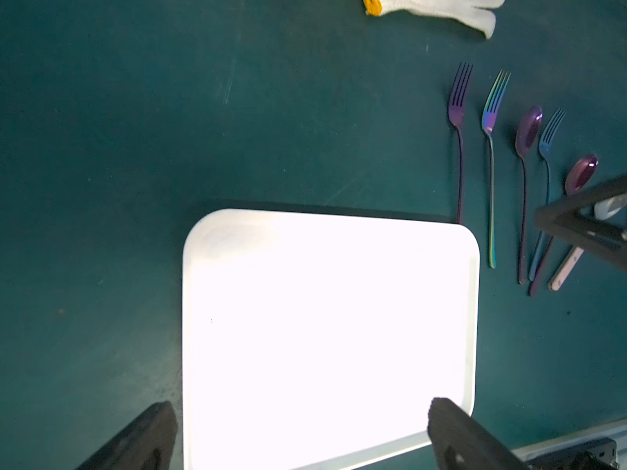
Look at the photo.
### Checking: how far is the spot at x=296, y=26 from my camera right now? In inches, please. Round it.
Approximately 9 inches.

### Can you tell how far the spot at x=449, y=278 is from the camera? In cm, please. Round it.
Approximately 30 centimeters.

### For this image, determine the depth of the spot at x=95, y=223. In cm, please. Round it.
Approximately 18 centimeters.

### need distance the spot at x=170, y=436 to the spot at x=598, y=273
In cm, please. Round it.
Approximately 59 centimeters.

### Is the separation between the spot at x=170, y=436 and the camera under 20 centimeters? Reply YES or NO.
YES.

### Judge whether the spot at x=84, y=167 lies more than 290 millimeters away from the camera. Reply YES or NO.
NO.

